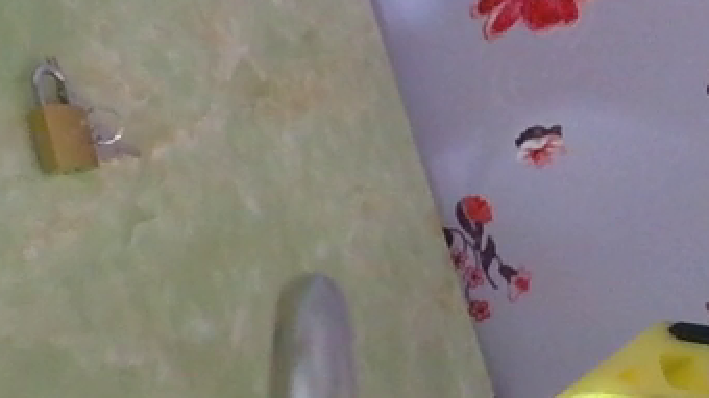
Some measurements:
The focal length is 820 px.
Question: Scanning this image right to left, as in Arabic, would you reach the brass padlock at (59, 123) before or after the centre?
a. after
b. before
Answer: a.

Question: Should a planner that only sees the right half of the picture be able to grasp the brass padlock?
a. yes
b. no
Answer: b.

